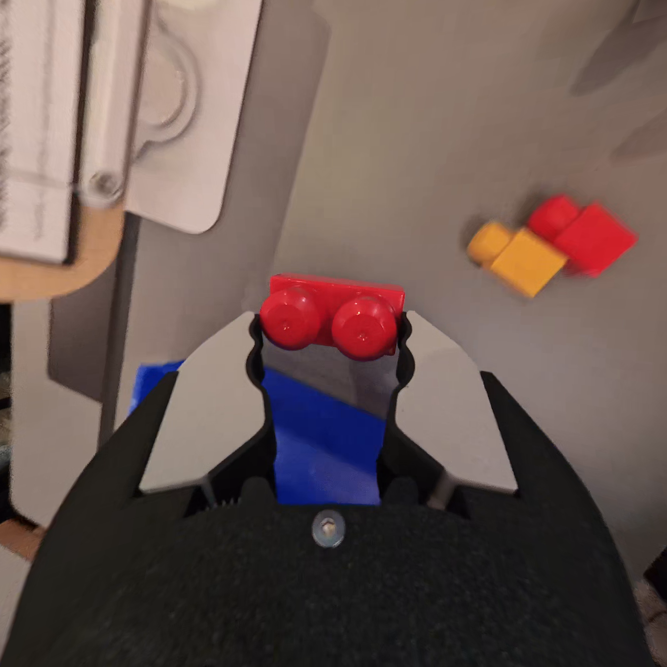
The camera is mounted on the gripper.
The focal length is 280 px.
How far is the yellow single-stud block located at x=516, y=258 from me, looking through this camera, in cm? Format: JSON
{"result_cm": 20.1}
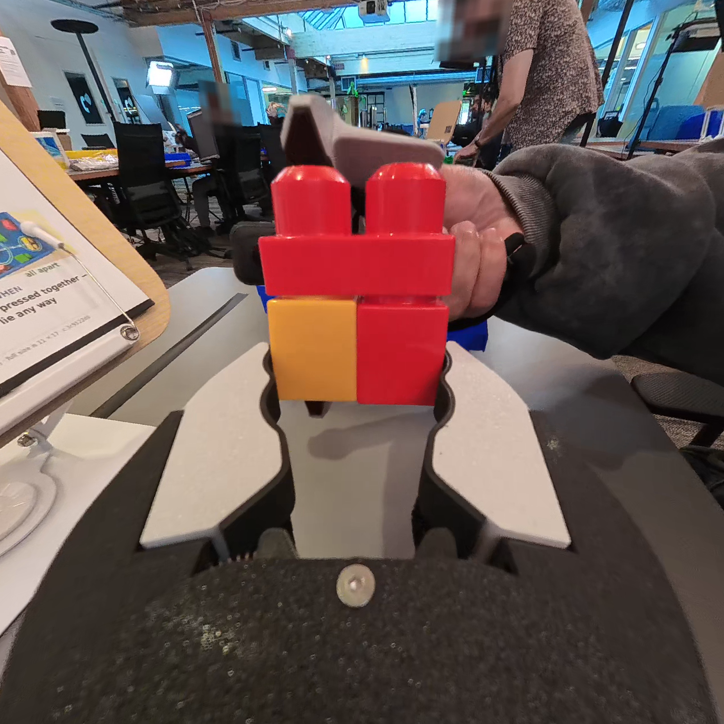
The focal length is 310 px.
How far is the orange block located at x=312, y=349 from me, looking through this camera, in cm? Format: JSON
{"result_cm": 11.2}
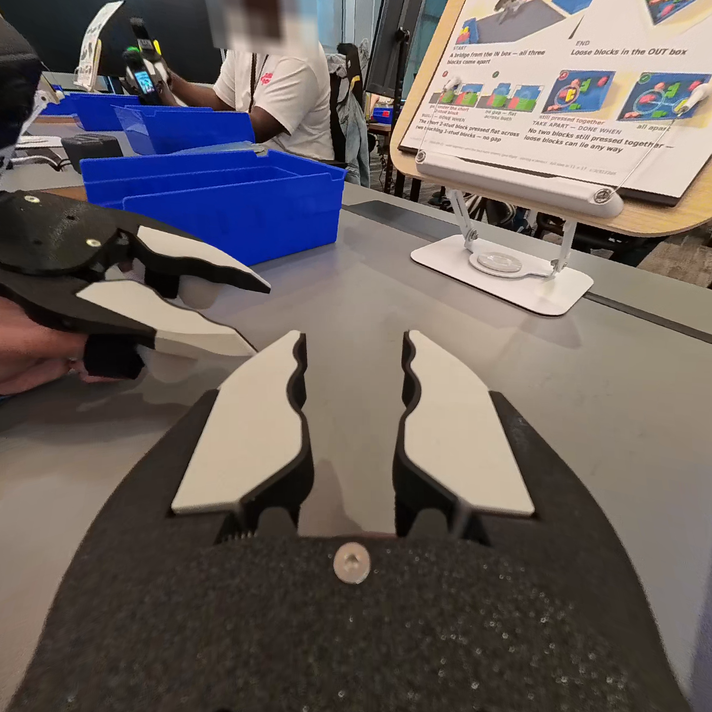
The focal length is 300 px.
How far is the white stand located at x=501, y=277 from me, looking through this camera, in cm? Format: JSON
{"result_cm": 41.6}
